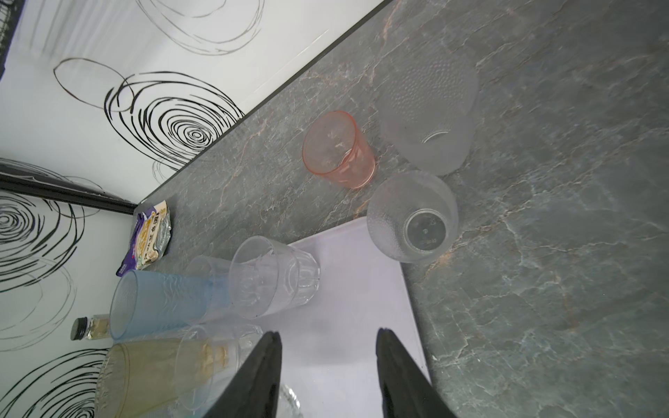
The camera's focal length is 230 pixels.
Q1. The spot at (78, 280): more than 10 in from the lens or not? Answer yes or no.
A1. yes

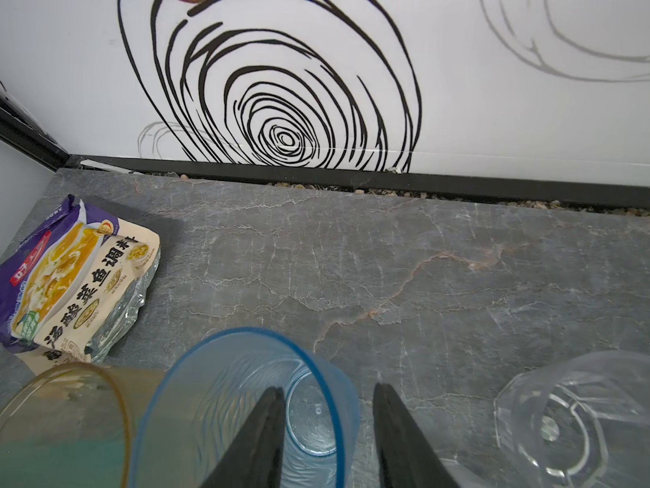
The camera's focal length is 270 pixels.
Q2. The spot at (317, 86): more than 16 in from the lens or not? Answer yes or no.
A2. no

